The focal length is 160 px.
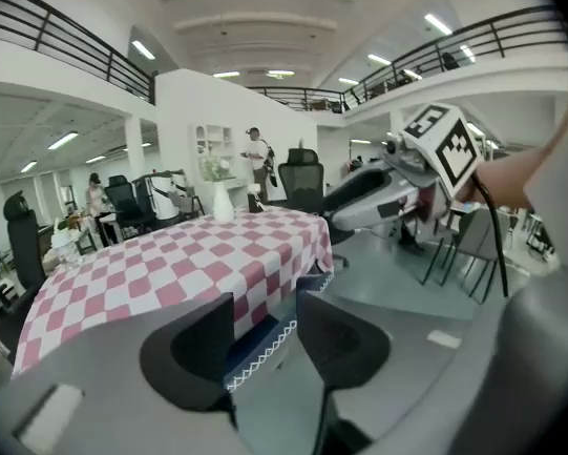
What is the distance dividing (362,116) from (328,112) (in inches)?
47.77

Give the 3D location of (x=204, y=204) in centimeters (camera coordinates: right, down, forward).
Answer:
(-138.8, -39.8, 252.5)

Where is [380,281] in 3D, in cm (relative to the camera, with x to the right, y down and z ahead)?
(92.0, 51.1, 137.6)

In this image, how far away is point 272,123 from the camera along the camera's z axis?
118.51 inches

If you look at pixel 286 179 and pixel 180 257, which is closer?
pixel 180 257

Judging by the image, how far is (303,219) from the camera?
767 mm

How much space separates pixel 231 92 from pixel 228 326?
12.840 ft

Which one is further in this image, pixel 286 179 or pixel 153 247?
pixel 286 179

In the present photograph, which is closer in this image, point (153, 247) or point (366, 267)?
point (153, 247)

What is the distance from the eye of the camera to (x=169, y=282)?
34.4cm

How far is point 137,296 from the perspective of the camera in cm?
27.6

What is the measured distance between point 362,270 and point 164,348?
70.27 inches

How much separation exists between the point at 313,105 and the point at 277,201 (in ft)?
12.46

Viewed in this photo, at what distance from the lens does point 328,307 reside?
0.07m

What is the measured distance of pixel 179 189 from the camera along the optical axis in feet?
9.22

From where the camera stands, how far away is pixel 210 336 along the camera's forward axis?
0.07 m

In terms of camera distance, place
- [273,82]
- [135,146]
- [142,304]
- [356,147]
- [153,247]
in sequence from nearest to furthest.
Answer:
[142,304] → [153,247] → [135,146] → [273,82] → [356,147]

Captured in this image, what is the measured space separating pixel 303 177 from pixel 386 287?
130.6cm

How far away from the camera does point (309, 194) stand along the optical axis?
1593 millimetres

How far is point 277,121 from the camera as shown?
9.979 feet

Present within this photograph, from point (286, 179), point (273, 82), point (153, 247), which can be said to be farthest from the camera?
point (273, 82)

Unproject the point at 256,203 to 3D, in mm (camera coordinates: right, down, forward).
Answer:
(-145, -129, 828)

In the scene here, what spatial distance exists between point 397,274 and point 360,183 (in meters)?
1.69
